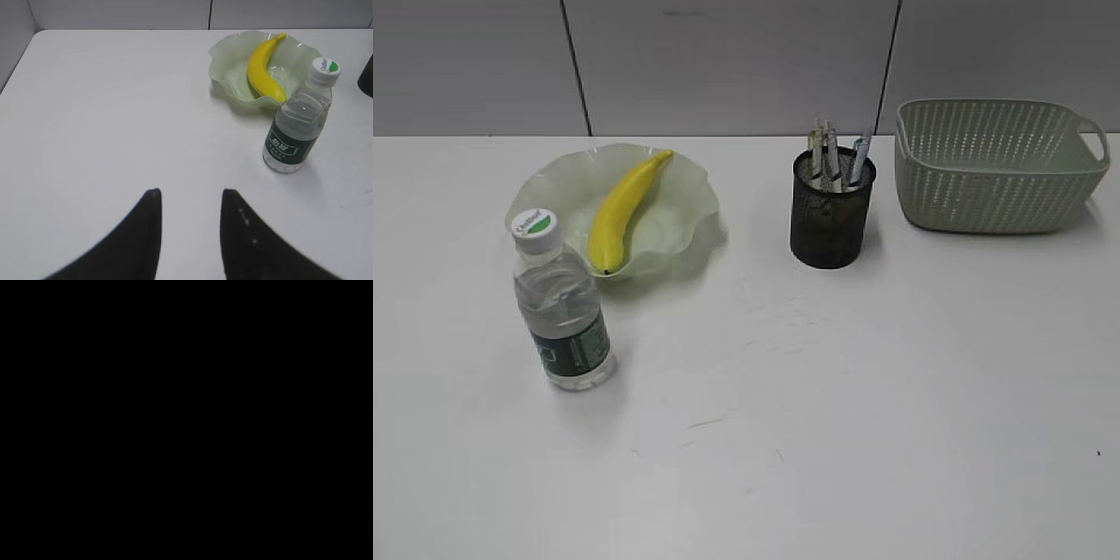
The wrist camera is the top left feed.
[request] What's the depth to the spot at (x=76, y=134), in centimeters? Use a full sentence.
[reply] In camera coordinates, the spot at (x=76, y=134) has a depth of 46.1 centimetres.
[request] How far into the scene is the bottle seen at (x=296, y=126), counting from the camera, in centimeters? Use a full sentence.
[reply] The camera sees the bottle seen at (x=296, y=126) at a depth of 33.8 centimetres.
[request] How much distance separates the camera from the spot at (x=337, y=49), in centimeters? Use a full sentence.
[reply] Looking through the camera, the spot at (x=337, y=49) is about 65.6 centimetres away.
[request] please estimate depth for the spot at (x=226, y=51)
Report lengths in centimeters. Use a full sentence.
[reply] In camera coordinates, the spot at (x=226, y=51) has a depth of 56.6 centimetres.
